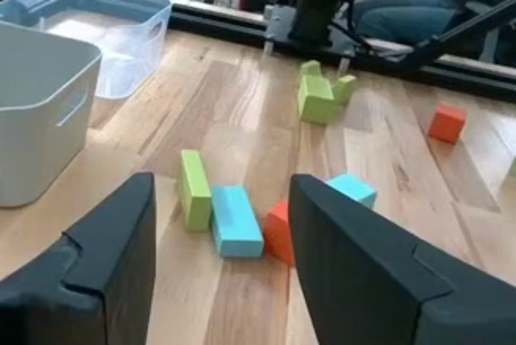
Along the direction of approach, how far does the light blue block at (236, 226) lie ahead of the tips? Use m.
Something like 0.201 metres.
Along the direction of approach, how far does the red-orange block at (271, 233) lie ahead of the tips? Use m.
Something like 0.199 metres.
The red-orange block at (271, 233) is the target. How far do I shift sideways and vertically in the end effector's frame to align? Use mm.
It's 45 millimetres to the right and 139 millimetres down.
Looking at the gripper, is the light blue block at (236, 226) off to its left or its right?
Right for the light blue block at (236, 226).
